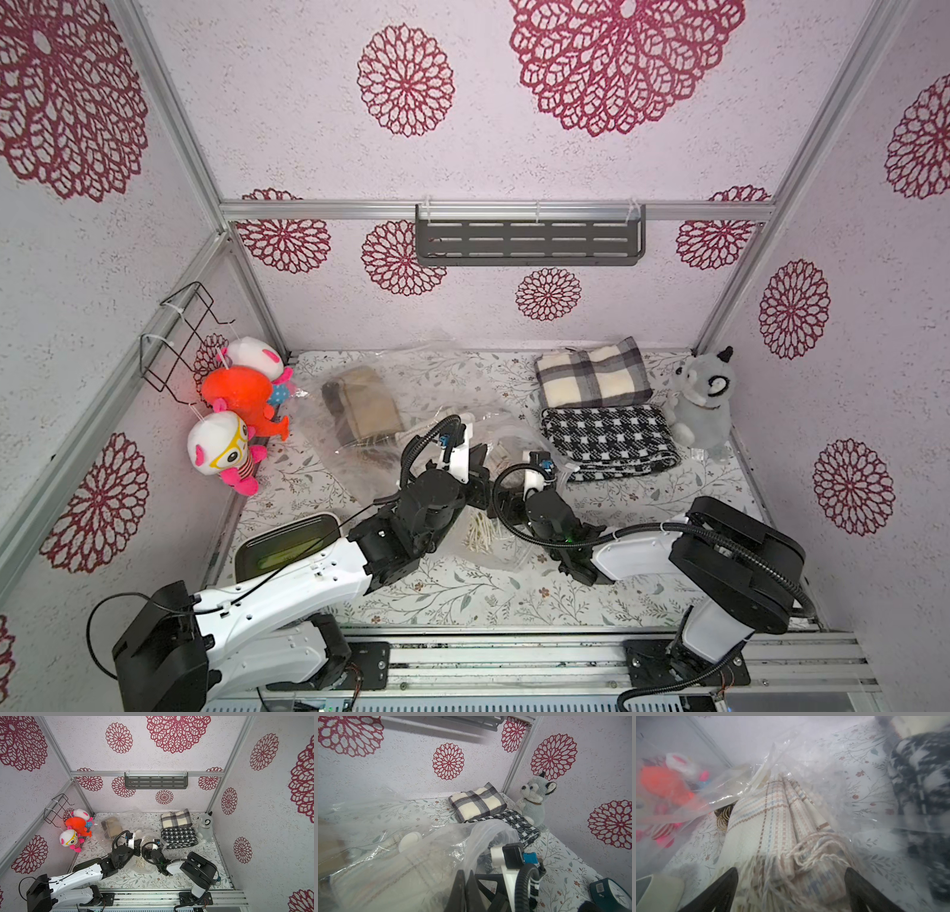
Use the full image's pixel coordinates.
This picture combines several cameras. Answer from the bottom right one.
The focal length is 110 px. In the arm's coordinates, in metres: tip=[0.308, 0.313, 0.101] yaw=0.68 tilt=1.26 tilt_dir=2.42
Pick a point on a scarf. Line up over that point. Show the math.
Scarf: pixel (772, 817)
Going straight down, the gripper lands at: (821, 892)
Error right in the image ≈ -0.042 m
Error up in the image ≈ 0.086 m
Image right, in the arm's axes = (cos(yaw), sin(yaw)) = (cos(0.68), sin(0.68)) = (0.778, 0.629)
Image up, in the arm's axes = (-sin(yaw), cos(yaw)) = (-0.629, 0.778)
Move = error right × image right + error up × image up = -0.042 × (0.778, 0.629) + 0.086 × (-0.629, 0.778) = (-0.087, 0.040) m
Goal = tip + move = (0.308, 0.313) + (-0.087, 0.040) = (0.221, 0.353) m
Length of the move = √((-0.087)² + 0.040²) = 0.096 m
Lined up before moving (within 0.02 m)? 0.096 ≥ 0.02, so no
